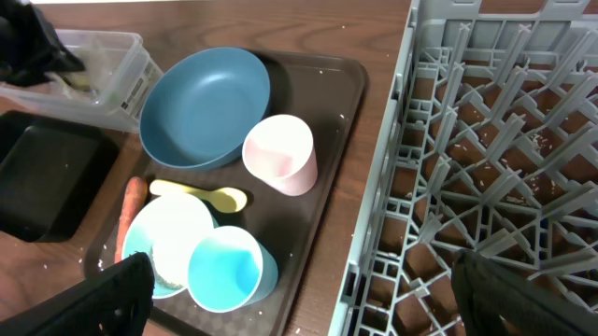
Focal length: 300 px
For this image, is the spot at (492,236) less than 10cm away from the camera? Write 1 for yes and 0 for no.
0
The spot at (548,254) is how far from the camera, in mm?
276mm
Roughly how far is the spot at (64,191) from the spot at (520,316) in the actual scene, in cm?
59.5cm
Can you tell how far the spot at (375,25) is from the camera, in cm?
46.7cm
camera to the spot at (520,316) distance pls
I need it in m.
0.068m
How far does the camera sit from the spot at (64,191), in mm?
484mm
